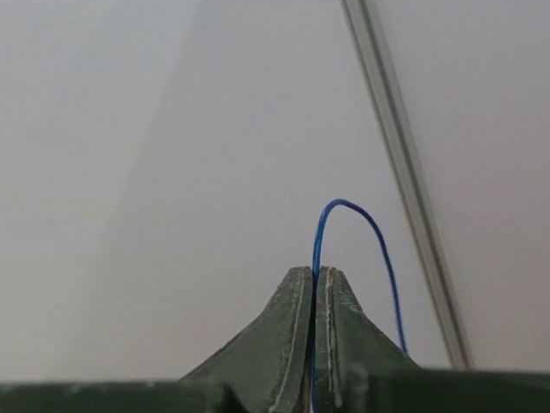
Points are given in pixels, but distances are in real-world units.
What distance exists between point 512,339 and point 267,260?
333 millimetres

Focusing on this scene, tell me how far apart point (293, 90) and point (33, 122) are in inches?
11.40

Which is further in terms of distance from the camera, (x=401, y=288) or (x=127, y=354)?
(x=401, y=288)

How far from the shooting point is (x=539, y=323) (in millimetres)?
628

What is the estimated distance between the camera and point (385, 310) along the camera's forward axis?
31.35 inches

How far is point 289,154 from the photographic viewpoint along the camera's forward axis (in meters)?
0.699

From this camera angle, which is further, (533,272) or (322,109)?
(322,109)

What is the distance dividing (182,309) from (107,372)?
11.7 cm

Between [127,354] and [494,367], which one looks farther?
[494,367]

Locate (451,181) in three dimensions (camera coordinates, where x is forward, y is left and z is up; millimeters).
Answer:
(679, -218, 31)

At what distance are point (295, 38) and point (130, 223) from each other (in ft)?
0.951

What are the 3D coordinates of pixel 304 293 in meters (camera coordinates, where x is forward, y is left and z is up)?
(0.120, -0.007, -0.019)

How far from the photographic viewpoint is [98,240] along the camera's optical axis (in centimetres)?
65.6

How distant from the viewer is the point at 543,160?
51.5 cm

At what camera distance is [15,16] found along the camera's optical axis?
0.583 m

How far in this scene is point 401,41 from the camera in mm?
653

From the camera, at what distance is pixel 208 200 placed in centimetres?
68.2

